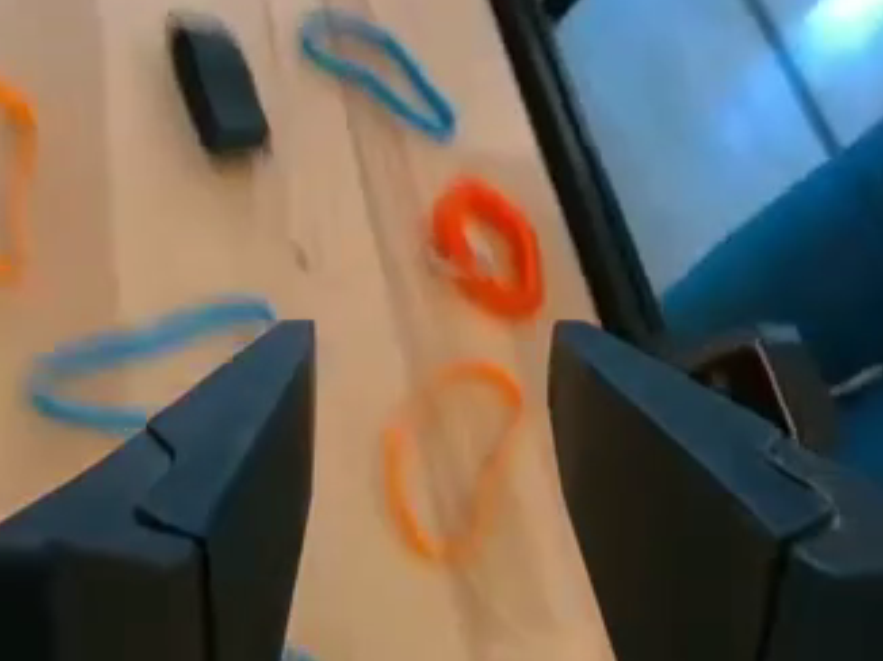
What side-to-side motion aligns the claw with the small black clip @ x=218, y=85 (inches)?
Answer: Left 2.3 in.
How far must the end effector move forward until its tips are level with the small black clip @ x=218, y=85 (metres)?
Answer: 0.211 m.
